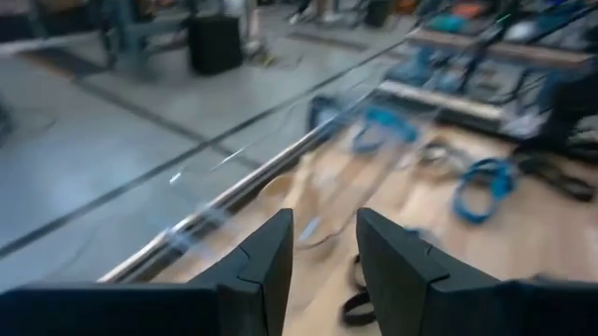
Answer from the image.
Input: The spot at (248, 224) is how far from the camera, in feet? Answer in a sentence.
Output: Its depth is about 1.3 feet.
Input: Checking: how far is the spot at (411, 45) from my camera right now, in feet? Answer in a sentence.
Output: It's about 5.0 feet away.
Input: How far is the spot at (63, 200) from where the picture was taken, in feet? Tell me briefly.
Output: 5.4 feet.
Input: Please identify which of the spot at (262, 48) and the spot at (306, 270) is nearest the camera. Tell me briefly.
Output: Going with the spot at (306, 270).
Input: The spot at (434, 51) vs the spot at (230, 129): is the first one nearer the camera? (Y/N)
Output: Y
